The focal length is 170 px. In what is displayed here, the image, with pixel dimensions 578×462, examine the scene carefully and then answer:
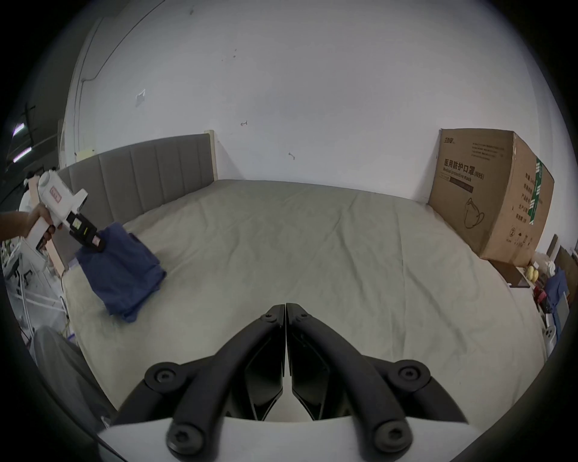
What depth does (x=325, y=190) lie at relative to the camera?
90.5 centimetres

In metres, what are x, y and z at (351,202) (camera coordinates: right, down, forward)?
(0.287, -0.135, 0.748)

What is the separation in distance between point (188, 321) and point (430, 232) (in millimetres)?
788

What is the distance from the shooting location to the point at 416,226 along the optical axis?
0.560 m

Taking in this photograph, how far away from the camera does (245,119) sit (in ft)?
3.128

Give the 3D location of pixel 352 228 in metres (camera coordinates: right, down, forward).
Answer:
(0.199, -0.009, 0.520)

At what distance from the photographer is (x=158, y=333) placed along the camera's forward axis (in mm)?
200

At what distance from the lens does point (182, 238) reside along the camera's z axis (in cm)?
45.9

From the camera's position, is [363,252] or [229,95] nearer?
[363,252]

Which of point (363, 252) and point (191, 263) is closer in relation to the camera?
point (191, 263)

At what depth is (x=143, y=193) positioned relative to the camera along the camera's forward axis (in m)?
0.631

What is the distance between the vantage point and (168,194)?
784 mm

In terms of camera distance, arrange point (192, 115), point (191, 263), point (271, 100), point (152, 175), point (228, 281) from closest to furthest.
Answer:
point (228, 281), point (191, 263), point (152, 175), point (271, 100), point (192, 115)

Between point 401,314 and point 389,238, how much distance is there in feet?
0.918

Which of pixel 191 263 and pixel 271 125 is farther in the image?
pixel 271 125

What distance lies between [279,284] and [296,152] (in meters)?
0.891

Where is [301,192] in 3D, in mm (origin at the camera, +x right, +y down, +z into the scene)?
(64, -197, 852)

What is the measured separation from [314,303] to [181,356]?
240 millimetres

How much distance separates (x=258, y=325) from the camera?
77mm

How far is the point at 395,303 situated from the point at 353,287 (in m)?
0.093

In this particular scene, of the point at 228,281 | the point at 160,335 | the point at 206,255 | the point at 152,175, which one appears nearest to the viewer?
the point at 160,335

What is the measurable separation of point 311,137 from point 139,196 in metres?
0.992

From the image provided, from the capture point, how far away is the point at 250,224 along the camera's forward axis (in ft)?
1.773
